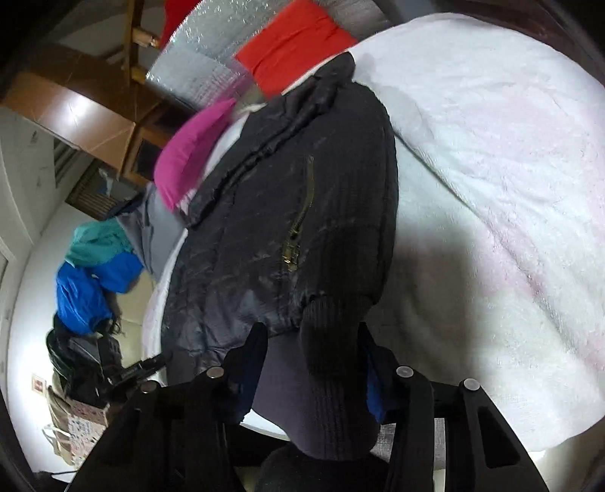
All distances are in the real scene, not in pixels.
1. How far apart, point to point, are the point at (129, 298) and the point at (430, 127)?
1002 mm
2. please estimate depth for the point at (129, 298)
708 mm
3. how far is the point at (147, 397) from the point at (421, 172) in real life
203 mm
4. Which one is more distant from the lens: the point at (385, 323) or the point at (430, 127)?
the point at (430, 127)
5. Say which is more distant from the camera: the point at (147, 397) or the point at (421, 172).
the point at (421, 172)
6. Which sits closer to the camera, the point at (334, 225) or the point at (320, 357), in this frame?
the point at (320, 357)
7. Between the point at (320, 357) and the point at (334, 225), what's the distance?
81 mm
